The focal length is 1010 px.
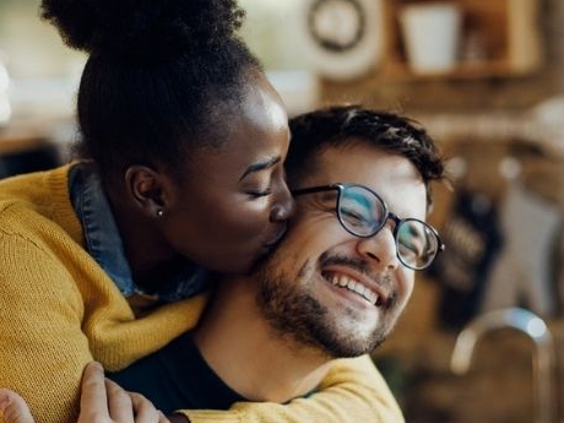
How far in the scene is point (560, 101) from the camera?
10.5ft

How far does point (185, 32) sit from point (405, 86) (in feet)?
8.15

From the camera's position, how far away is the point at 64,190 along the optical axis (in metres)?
1.18

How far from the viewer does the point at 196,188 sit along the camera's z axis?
1.07 m

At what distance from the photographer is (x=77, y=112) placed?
3.61ft

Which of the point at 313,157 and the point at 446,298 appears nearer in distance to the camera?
the point at 313,157

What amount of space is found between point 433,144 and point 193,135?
42cm

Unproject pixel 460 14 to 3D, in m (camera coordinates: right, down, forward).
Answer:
(0.57, -0.63, 3.26)

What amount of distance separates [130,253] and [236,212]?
0.17 m

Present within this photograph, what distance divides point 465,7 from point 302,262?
227 centimetres

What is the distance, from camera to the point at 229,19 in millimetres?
1068

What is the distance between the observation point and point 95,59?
106 cm

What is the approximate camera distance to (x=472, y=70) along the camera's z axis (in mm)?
3177

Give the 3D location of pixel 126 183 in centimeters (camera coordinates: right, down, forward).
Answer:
(-17, -3, 109)

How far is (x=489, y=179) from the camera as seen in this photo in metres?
3.35

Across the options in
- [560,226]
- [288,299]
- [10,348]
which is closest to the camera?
[10,348]

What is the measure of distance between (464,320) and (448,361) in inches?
7.2

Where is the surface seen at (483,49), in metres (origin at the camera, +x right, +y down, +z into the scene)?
(0.64, -0.52, 3.23)

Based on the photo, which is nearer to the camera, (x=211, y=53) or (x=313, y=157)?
(x=211, y=53)

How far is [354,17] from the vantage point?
134 inches

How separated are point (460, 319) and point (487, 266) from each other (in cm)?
22

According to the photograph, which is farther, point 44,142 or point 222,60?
point 44,142

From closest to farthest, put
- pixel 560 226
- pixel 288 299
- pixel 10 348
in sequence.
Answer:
pixel 10 348 → pixel 288 299 → pixel 560 226
